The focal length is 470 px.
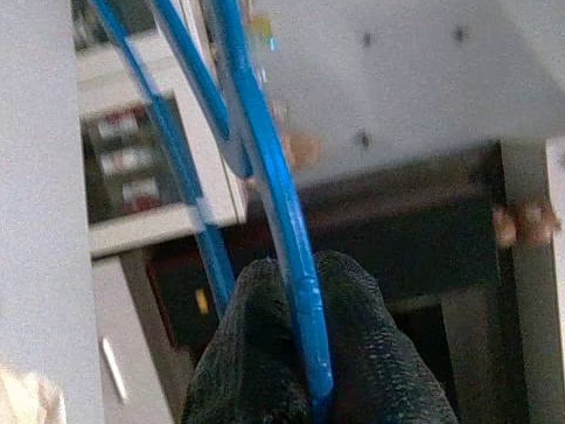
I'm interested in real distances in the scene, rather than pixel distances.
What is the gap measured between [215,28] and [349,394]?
0.161 ft

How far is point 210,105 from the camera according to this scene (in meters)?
0.084

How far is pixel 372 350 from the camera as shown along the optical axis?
6.3cm

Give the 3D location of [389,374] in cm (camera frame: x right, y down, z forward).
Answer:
(1.4, 2.1, 6.0)

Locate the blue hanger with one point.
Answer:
(255, 150)

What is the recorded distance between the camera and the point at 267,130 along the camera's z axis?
0.199 ft

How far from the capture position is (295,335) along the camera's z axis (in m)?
0.064

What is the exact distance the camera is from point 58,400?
0.320 metres

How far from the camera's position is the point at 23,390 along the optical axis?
0.902 feet

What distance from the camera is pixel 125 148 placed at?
104.3 centimetres

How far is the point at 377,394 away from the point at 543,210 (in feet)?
4.099

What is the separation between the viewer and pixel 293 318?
63 millimetres

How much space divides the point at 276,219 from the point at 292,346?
0.059ft

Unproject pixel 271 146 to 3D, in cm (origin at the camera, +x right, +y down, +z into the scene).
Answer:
(-0.2, -0.8, 6.1)
